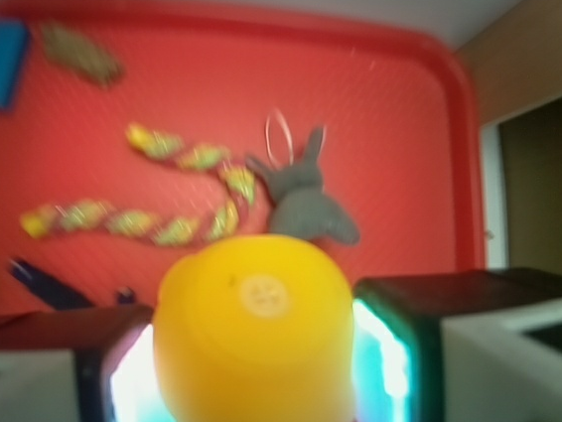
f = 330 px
From where the picture was taken, the red tray at 392,117 is about 279 millimeters away.
Of the spot at pixel 63,70 and the spot at pixel 434,220, the camera is closer to the spot at pixel 63,70.
Relative to the camera, the spot at pixel 243,98 sits at a depth of 251 millimeters.
With the spot at pixel 90,18 set to zero depth, the spot at pixel 481,239 sits at 44 millimeters.
The depth at the spot at pixel 419,47 is 279 millimeters.
The distance between the lens and the spot at pixel 422,45 is 278 millimeters.
The red tray at 392,117 lies at a distance from the spot at pixel 422,45 of about 69 millimeters.
Straight-line distance, the spot at pixel 243,98 to the spot at pixel 63,70: 136 millimeters.
